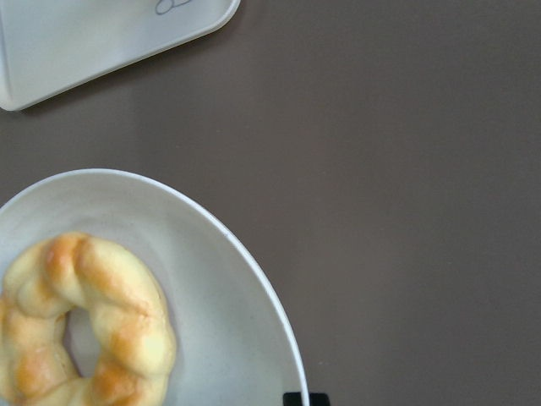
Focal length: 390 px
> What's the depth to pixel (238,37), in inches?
11.9 in, roughly.
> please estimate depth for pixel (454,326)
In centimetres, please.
Around 25.0 cm.
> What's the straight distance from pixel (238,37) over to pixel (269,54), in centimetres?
The distance is about 3.1 cm.
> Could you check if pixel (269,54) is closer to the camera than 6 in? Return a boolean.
false
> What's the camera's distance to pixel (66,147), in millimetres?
That's 378 mm.
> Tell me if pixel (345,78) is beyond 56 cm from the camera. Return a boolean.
false
